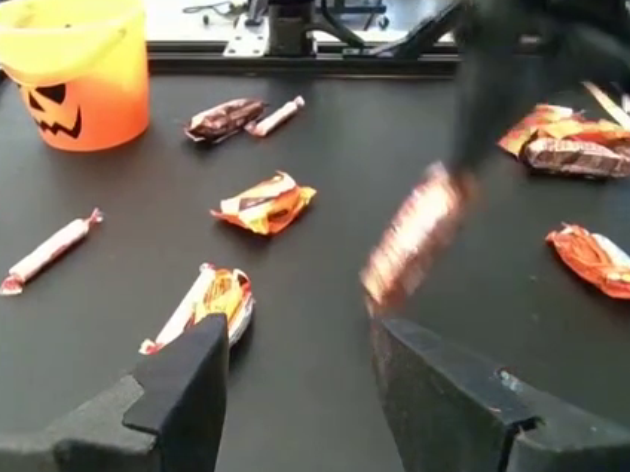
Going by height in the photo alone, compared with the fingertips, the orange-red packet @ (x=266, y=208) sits higher.
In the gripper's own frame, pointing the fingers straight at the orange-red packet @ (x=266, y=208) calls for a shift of 0.1 inches to the left and 1.2 inches down.
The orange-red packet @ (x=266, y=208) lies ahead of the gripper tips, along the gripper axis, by 9.7 inches.
